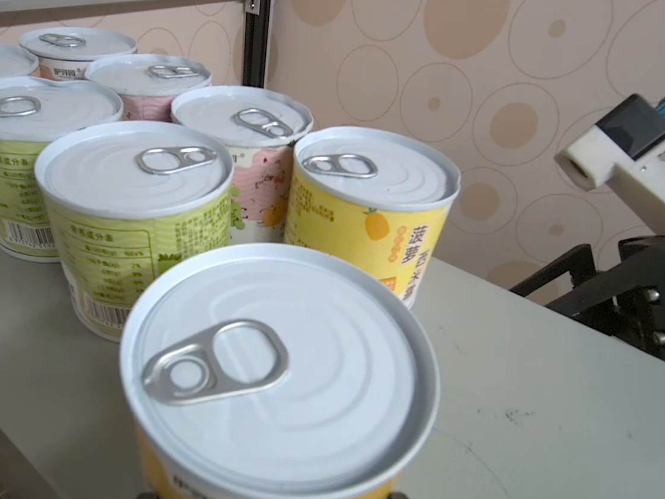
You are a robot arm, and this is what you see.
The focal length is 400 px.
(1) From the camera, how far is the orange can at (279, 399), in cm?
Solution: 7.9 centimeters
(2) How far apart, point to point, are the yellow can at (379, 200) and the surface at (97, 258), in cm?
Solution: 11.0 centimeters
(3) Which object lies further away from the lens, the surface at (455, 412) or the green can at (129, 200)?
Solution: the surface at (455, 412)
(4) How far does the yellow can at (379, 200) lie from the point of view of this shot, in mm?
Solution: 168 millimeters
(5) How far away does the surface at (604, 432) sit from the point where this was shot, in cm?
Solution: 17.6 centimeters
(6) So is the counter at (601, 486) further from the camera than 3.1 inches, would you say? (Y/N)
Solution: Y
